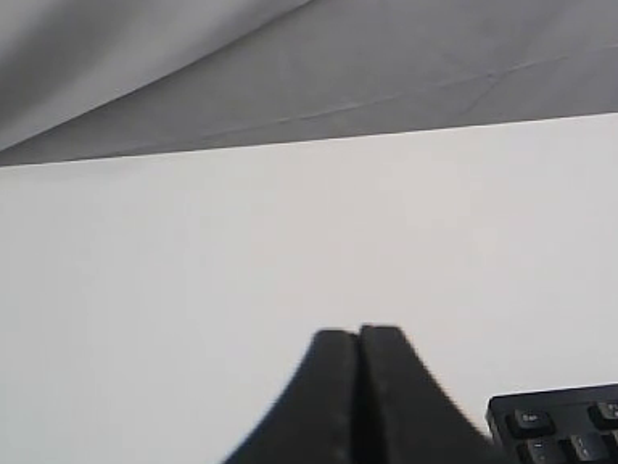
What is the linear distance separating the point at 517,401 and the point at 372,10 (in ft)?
2.370

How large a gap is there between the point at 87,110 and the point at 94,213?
18.52 inches

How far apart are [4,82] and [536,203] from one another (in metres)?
0.671

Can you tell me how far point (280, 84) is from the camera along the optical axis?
1015mm

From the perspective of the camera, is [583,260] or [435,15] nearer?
[583,260]

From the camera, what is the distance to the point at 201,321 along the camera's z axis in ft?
1.485

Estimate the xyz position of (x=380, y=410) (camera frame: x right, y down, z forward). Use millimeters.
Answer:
(8, 21, 94)

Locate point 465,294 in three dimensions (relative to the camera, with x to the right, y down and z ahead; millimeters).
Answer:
(91, 36, 456)

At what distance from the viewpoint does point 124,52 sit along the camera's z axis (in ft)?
3.139

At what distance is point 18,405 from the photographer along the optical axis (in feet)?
1.343

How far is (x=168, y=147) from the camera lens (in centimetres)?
104.0

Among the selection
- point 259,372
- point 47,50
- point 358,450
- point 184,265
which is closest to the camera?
point 358,450

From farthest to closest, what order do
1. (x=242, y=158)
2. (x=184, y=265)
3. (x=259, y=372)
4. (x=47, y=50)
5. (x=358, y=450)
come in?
1. (x=47, y=50)
2. (x=242, y=158)
3. (x=184, y=265)
4. (x=259, y=372)
5. (x=358, y=450)

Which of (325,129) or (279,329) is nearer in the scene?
(279,329)

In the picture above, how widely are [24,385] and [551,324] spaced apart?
0.916ft

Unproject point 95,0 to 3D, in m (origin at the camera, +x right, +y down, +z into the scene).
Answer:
(-0.242, -0.263, 0.911)

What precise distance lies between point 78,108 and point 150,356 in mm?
627

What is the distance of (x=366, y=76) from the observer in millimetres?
1029

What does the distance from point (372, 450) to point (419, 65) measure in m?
0.981

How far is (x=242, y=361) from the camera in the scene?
0.423 meters

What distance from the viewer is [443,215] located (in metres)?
0.524

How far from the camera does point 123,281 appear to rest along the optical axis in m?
0.490

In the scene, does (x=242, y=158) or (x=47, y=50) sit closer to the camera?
(x=242, y=158)
